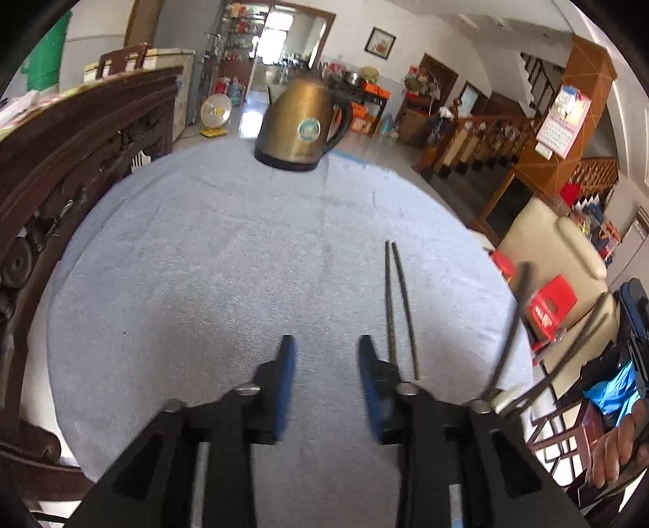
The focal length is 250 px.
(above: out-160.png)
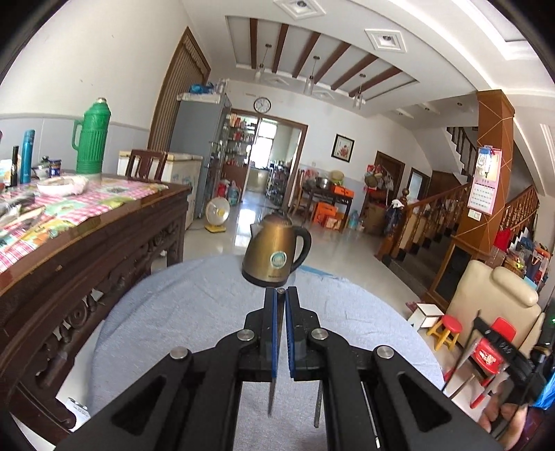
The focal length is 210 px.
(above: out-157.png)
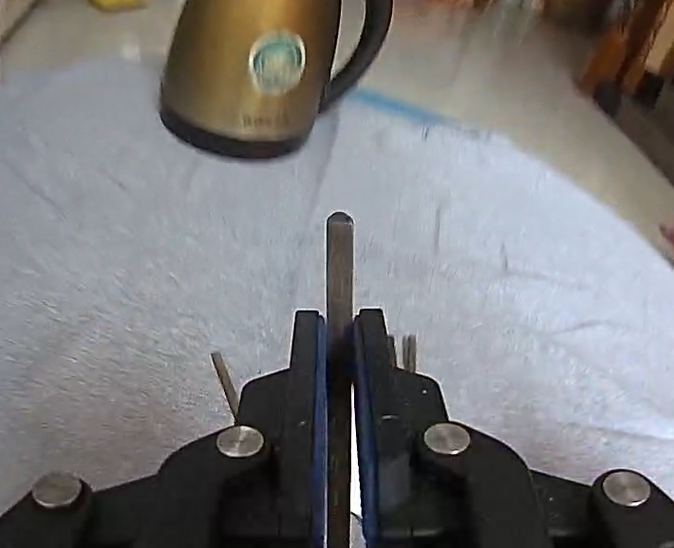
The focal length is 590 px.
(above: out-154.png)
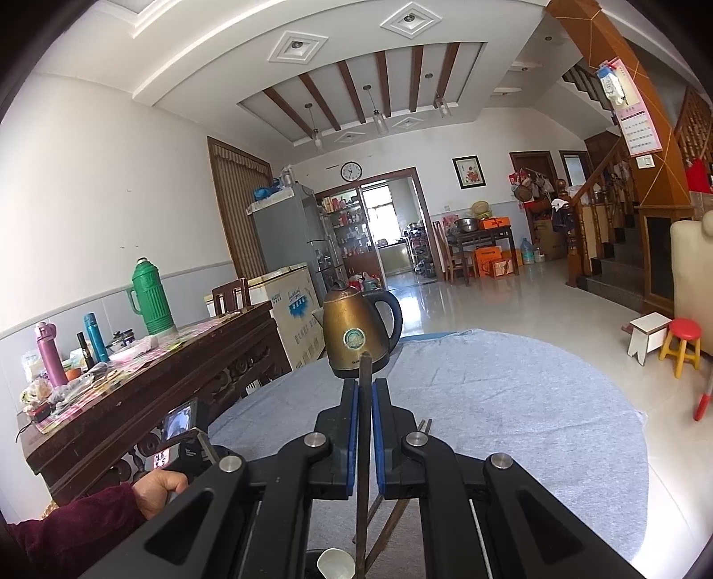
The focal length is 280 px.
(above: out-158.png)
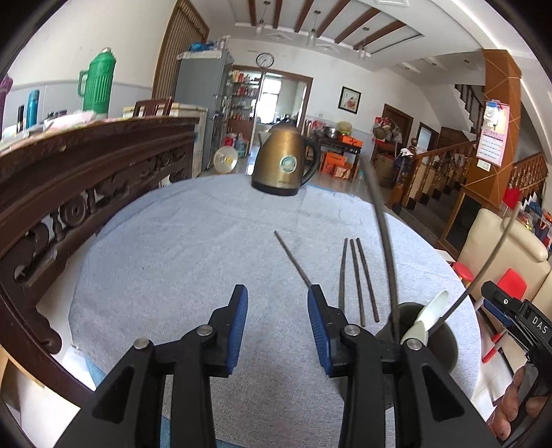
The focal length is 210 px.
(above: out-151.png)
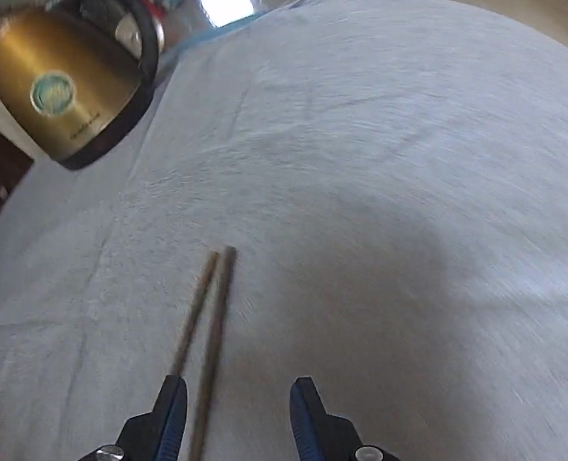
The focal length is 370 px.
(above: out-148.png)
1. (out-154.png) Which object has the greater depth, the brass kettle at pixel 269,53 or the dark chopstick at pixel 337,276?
the brass kettle
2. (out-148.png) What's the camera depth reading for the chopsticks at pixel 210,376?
173mm
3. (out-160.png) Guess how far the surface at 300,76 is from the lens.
382mm
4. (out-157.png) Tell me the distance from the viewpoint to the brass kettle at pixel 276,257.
634mm
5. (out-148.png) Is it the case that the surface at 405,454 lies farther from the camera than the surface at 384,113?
no
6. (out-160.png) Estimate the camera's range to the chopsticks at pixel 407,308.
332mm
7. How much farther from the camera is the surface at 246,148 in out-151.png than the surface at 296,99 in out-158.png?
1729mm
